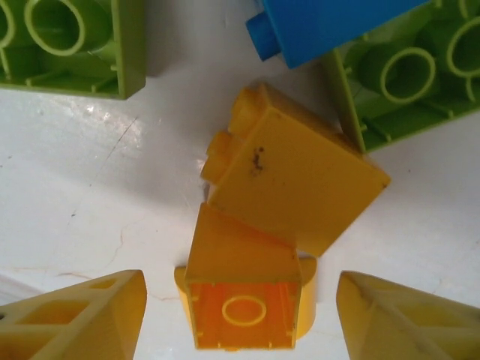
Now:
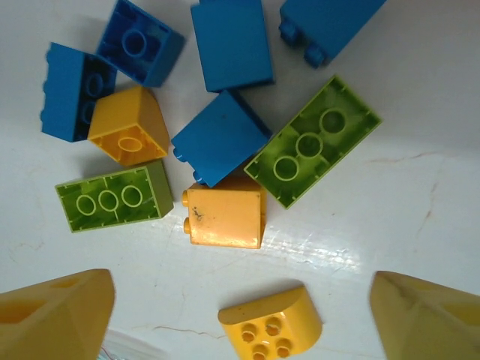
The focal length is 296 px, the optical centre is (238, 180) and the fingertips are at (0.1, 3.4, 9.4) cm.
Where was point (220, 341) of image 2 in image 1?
[166, 304]
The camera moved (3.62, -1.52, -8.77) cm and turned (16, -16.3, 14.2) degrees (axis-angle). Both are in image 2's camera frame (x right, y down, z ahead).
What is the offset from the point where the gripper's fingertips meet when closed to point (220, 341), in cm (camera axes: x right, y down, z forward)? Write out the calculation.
Match in image 1: (166, 304)
Lens distortion: small
With the camera's turn undone = (166, 304) rotated by (-16, 16.3, -14.2) degrees = (295, 420)
Disparity in y = 420 − 341 = 79 px
Pixels from centre = 420 − 180 = 240 px
Depth = (focal length × move down − pixels from centre × move ahead) / disparity = (296 × (-1.52) − 240 × (-8.77)) / 79 = (-449.92 − (-2104.8)) / 79 = 1654.88 / 79 = 20.9 cm
Right of the camera = (x − centre x) × depth / focal length = (220 − 238) × 20.9 / 296 = -1.3 cm
Down from the camera = (y − centre y) × depth / focal length = (341 − 180) × 20.9 / 296 = 11.4 cm
Offset = (right, down, depth) − fingertips = (-1.3, 11.4, 20.9) − (0.1, 3.4, 9.4) = (-1.4, 8.0, 11.5) cm
Would the fingertips close on that exact spot? no
